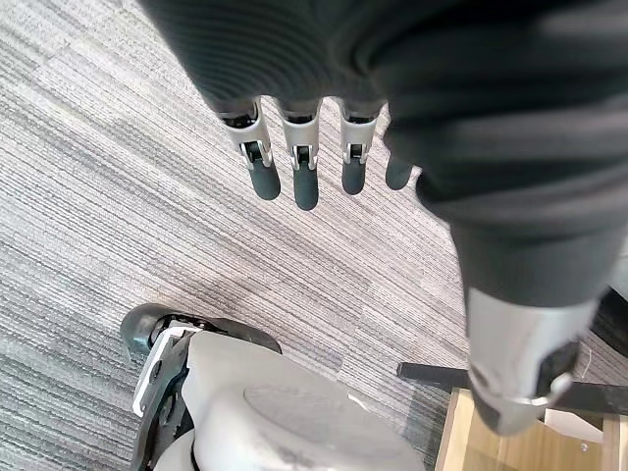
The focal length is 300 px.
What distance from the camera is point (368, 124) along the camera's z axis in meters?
0.12

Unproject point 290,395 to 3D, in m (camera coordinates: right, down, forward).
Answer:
(-0.012, 0.058, 0.112)

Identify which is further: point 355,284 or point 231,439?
point 355,284

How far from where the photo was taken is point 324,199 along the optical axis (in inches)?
19.67

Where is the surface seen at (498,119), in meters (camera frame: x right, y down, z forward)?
(0.024, -0.017, 0.040)

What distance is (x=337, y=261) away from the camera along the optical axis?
48.3cm

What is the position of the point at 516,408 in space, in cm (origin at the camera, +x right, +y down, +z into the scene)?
(4.0, 3.4, 6.0)

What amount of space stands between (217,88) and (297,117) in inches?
1.26

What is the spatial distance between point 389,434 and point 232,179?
40.5 centimetres

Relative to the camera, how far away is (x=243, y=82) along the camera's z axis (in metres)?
0.07

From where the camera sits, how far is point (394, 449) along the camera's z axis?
10.6cm

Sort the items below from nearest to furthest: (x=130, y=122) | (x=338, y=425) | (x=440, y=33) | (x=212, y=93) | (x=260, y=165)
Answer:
(x=440, y=33) → (x=212, y=93) → (x=338, y=425) → (x=260, y=165) → (x=130, y=122)

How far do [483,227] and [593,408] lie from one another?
0.30 m

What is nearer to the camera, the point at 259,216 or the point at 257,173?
the point at 257,173

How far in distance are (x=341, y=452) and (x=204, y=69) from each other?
10.9cm

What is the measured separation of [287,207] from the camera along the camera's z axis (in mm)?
473

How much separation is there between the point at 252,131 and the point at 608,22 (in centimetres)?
10.4

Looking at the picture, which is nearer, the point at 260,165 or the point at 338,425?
the point at 338,425

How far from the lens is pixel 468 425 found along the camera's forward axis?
359 mm

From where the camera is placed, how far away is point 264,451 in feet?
0.26

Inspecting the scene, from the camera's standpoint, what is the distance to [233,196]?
0.44 meters

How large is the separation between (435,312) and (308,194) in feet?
1.48

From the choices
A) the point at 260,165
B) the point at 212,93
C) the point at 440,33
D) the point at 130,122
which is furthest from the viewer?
the point at 130,122
